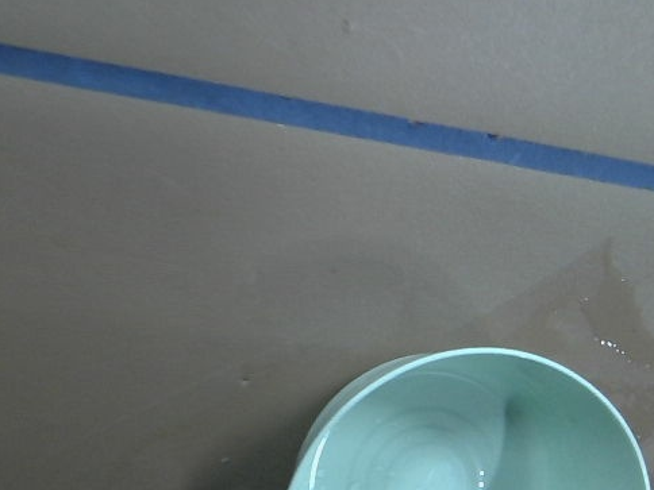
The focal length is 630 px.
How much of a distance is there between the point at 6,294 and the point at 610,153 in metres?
0.221

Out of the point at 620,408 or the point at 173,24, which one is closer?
the point at 173,24

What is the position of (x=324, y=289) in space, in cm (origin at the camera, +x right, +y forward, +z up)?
(-0.1, 22.3, -1.6)

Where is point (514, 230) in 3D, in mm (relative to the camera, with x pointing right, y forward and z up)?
(69, 237, 5)

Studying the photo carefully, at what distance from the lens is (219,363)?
0.217 m

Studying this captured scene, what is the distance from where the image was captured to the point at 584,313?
243 mm

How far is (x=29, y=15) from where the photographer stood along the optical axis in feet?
0.663

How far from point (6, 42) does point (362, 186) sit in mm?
127

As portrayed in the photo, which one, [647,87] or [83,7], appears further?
[647,87]

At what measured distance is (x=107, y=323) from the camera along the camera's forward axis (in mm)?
209

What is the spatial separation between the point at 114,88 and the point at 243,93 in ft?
0.141

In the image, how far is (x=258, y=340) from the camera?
0.219 metres

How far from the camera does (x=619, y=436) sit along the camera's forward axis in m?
0.206

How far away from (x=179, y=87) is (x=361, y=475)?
15.0 centimetres

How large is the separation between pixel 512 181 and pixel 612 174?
0.040 m

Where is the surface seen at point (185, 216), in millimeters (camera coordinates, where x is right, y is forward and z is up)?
(-48, 213, 10)

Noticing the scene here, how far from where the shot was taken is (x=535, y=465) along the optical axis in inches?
8.98

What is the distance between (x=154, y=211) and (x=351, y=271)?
72mm

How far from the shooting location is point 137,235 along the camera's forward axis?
21.0cm

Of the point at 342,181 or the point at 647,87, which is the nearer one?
the point at 342,181

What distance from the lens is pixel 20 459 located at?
204 millimetres
